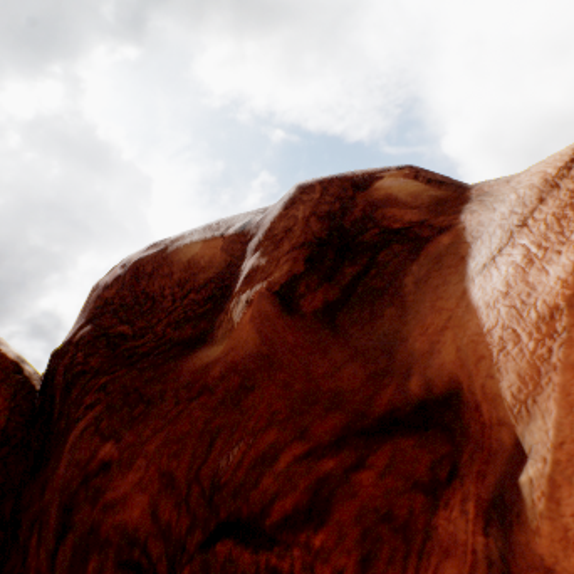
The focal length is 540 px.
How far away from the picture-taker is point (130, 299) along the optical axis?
1257 centimetres

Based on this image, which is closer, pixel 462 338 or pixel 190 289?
pixel 462 338

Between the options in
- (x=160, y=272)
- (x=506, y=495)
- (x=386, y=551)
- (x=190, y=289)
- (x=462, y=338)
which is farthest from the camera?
(x=160, y=272)

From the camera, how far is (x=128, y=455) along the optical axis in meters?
8.14

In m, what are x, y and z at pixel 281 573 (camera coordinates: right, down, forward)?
(-0.09, 2.65, 5.27)

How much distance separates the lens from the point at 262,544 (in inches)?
217

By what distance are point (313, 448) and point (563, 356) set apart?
9.34 feet

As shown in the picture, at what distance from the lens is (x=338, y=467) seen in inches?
228

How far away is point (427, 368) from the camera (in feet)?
19.4

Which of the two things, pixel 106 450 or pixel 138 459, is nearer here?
pixel 138 459

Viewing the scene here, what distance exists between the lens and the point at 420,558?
15.7 ft

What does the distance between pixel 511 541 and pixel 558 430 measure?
0.84m

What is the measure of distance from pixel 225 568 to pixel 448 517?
2.36 meters

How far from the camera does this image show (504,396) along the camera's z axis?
4.69 m

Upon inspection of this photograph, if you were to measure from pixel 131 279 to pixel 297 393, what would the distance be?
750 cm

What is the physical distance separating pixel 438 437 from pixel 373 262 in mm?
2754

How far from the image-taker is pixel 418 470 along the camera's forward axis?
549 centimetres

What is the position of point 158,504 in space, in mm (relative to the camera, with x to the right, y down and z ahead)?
(-1705, 2806, 7132)

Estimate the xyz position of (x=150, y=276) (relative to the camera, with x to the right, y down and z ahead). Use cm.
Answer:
(-325, -27, 1239)

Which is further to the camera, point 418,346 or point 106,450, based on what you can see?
point 106,450

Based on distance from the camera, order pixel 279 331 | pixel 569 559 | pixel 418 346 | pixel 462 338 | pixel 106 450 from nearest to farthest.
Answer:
pixel 569 559 < pixel 462 338 < pixel 418 346 < pixel 279 331 < pixel 106 450

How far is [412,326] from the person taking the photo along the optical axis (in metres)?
6.64

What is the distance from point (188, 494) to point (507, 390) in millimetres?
3951
